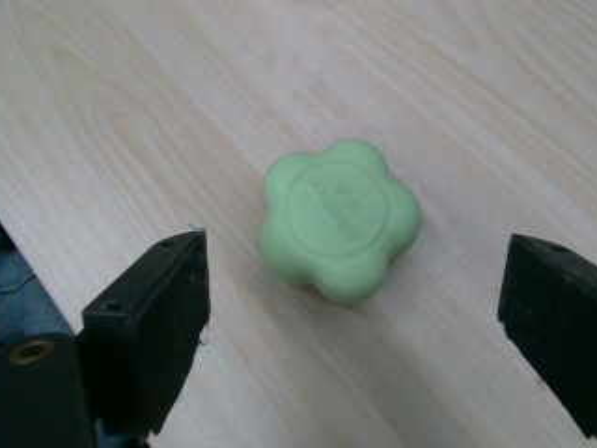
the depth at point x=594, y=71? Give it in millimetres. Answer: 203 millimetres
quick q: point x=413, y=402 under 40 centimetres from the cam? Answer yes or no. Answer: Yes
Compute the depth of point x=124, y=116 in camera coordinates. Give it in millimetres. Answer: 208 millimetres
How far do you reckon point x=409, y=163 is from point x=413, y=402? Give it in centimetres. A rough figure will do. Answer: 11 centimetres
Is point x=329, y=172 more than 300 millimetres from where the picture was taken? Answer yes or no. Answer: No
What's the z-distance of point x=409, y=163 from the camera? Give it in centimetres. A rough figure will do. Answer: 19 centimetres
